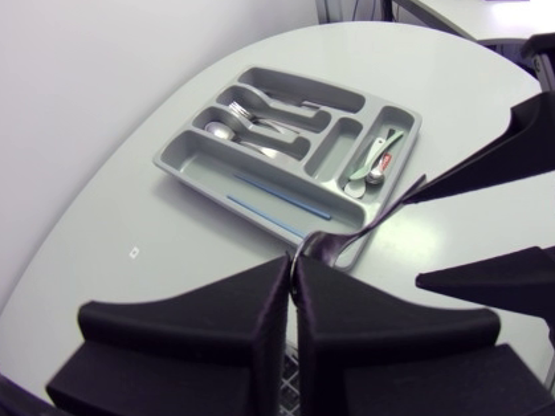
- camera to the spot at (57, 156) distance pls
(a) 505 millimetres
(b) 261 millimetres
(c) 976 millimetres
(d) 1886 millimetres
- a
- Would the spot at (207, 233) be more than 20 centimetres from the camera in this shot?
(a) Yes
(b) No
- a
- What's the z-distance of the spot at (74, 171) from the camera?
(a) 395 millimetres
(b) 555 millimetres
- b
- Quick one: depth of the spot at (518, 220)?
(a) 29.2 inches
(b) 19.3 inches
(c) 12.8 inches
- c
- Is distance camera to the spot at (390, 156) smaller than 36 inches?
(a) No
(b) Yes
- b
